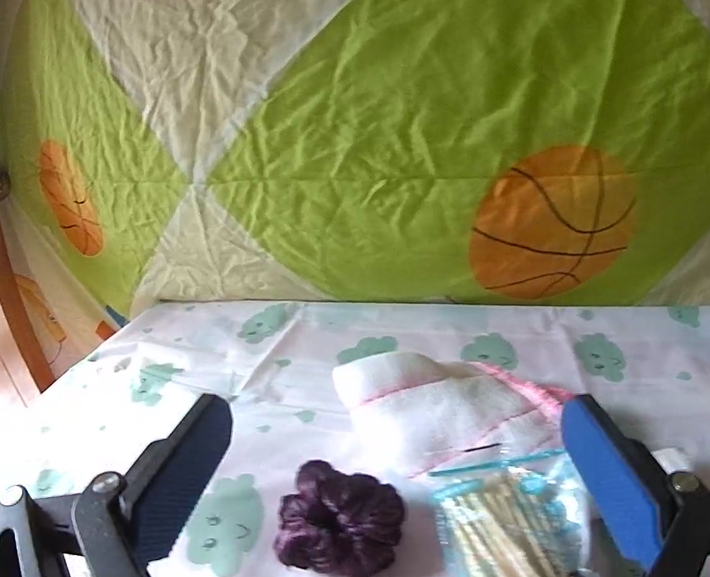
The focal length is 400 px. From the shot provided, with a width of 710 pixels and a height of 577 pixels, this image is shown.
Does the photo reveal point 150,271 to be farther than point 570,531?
Yes

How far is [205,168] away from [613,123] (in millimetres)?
346

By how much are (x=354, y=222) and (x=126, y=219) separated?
27.4cm

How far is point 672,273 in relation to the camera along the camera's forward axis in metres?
0.296

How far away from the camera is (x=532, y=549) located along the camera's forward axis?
0.117m

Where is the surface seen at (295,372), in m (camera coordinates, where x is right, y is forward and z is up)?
(-0.047, 0.305, -0.066)

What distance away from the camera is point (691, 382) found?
21.2 centimetres

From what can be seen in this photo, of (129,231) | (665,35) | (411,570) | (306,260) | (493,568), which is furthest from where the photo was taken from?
(129,231)

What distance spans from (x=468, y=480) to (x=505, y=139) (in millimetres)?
230

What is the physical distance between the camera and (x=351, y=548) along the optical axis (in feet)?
0.472

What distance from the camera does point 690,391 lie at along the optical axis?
0.204 meters

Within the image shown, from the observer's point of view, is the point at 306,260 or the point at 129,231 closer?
the point at 306,260

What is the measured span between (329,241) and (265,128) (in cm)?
11.2

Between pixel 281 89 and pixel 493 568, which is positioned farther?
pixel 281 89

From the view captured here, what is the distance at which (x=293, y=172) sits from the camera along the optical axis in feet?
1.035

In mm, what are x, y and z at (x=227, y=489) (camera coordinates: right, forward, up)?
(-75, 198, -114)

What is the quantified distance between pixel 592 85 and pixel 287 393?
12.68 inches

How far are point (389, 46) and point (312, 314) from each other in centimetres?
25.4

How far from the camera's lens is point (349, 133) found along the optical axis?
0.289 m

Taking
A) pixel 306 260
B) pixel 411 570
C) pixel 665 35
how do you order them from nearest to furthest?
pixel 411 570 → pixel 665 35 → pixel 306 260

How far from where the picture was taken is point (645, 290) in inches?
12.29

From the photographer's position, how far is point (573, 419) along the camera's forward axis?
0.096 meters

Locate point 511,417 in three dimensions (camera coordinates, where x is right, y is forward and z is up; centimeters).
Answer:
(7.7, 17.9, -6.5)
